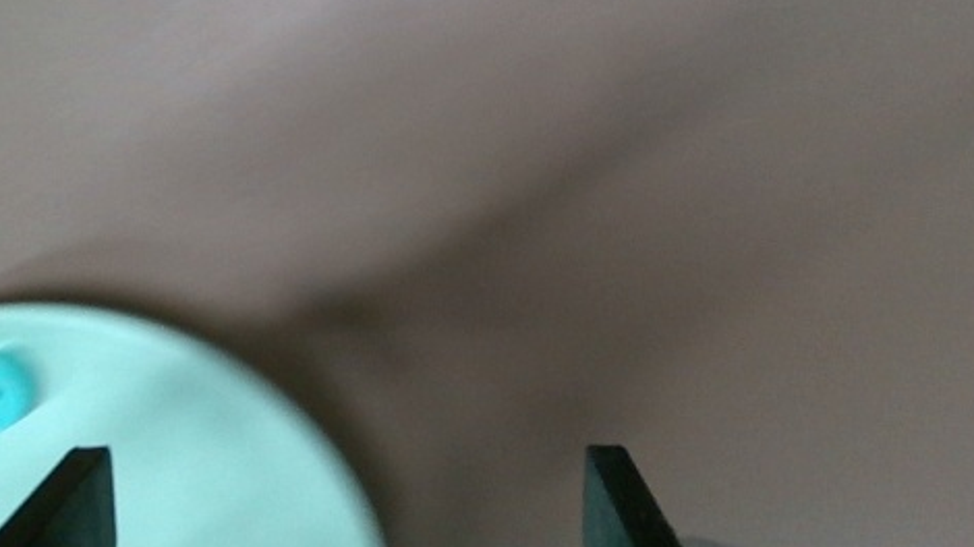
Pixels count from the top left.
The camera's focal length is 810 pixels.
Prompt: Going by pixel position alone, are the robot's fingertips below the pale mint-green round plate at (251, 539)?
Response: No

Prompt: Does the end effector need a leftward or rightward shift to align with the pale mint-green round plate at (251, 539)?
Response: Left

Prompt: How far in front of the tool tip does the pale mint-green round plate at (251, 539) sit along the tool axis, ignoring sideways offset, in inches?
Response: Roughly 3 inches

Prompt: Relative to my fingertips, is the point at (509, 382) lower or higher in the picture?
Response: Higher

